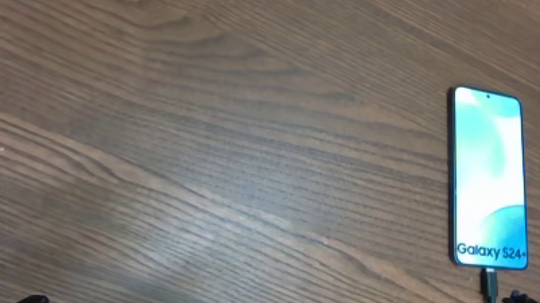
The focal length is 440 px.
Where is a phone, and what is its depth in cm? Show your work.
Position in the image: (489, 245)
Opposite edges: (489, 92), (489, 267)
Size in the image = 267 − 92 = 175 px
Physical size ≈ 15.6 cm
Distance from the camera = focal length × physical size / size in the image = 440 × 15.6 / 175 = 39.2 cm
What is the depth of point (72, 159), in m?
0.291
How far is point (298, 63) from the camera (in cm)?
35.5
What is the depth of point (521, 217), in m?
0.381
